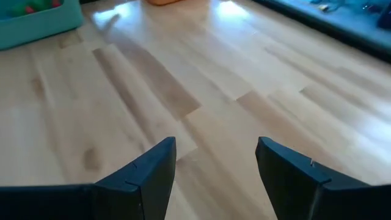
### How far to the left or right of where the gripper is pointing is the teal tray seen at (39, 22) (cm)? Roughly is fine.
Looks like 30 cm to the left.

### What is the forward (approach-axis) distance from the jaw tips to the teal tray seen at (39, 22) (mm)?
Roughly 300 mm ahead of the tips.

